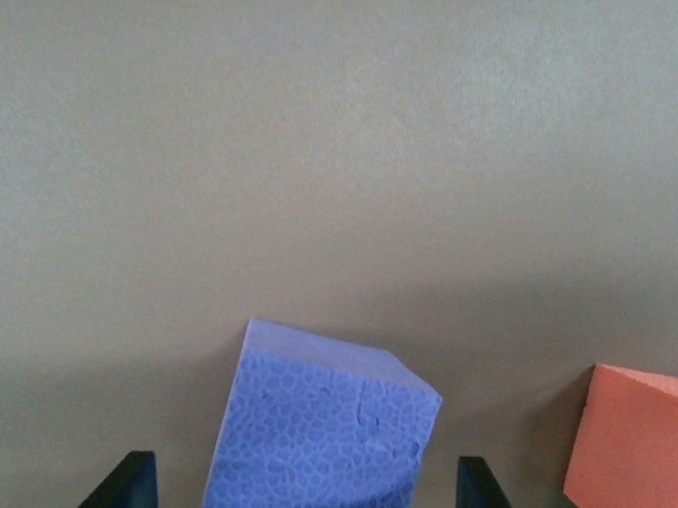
### A list of the two items meant to run from right to left was accidentally written left to right. Which item heads that mistaken list, the purple block seen at (316, 442) or the orange block seen at (658, 473)?
The purple block

### Drawing a vertical line through the purple block seen at (316, 442), how many of the orange block seen at (658, 473) and the purple block seen at (316, 442) lie strictly to its right in the picture: one or none?
One

